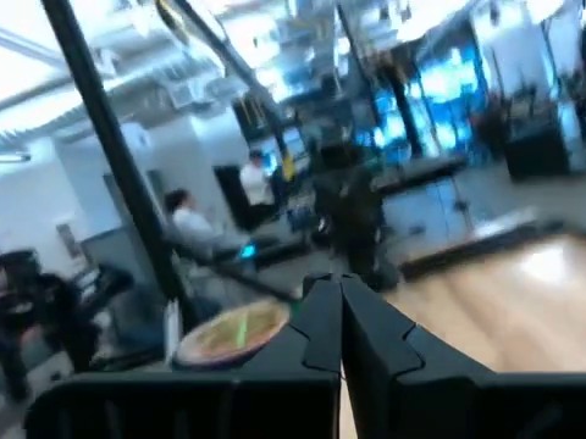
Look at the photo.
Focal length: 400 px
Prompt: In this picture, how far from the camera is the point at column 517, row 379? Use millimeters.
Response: 35 millimeters

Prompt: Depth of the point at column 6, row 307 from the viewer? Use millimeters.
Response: 645 millimeters

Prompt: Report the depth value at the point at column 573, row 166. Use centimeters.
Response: 428.3 centimeters

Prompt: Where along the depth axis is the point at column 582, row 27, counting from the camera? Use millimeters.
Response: 4052 millimeters

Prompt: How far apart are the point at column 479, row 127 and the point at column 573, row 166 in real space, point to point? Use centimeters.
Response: 114.2 centimeters

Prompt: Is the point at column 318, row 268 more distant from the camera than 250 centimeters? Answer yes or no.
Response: no

